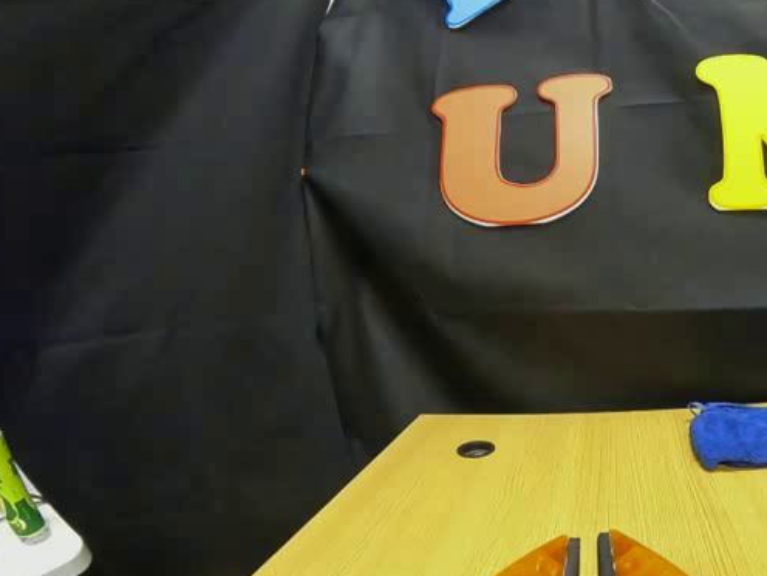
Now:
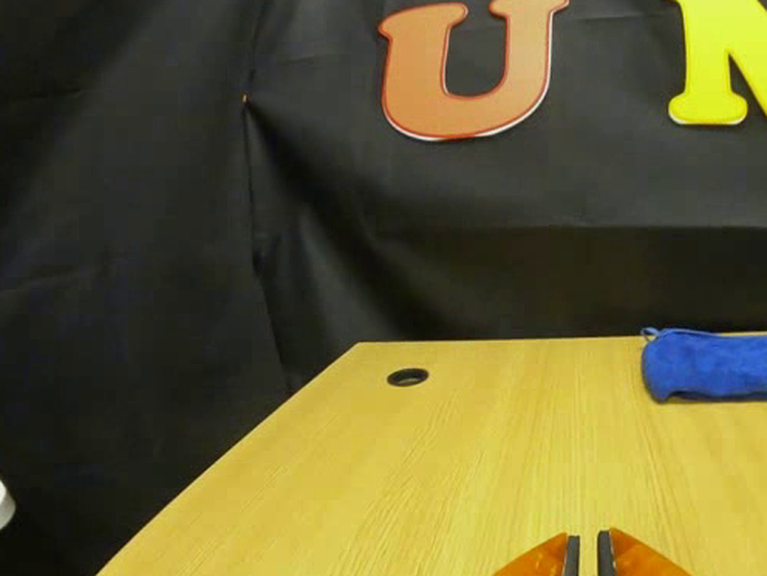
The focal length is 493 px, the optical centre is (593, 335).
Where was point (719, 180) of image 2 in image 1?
[757, 263]
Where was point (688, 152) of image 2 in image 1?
[728, 237]
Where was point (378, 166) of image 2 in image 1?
[438, 248]
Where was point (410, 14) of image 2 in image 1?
[461, 95]
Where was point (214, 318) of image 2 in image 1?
[278, 384]
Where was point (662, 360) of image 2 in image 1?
[709, 432]
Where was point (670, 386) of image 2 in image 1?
[717, 456]
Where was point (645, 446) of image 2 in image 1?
[699, 509]
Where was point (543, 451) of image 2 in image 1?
[612, 517]
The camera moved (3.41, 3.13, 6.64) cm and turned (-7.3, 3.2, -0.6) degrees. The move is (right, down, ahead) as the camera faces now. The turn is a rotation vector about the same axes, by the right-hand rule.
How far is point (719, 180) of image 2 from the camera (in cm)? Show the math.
Match in image 1: (757, 263)
Lens distortion: too large to triangulate
Depth: about 64.1 cm
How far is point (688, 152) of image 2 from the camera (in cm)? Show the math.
Match in image 1: (728, 237)
Lens distortion: too large to triangulate
Depth: about 63.6 cm
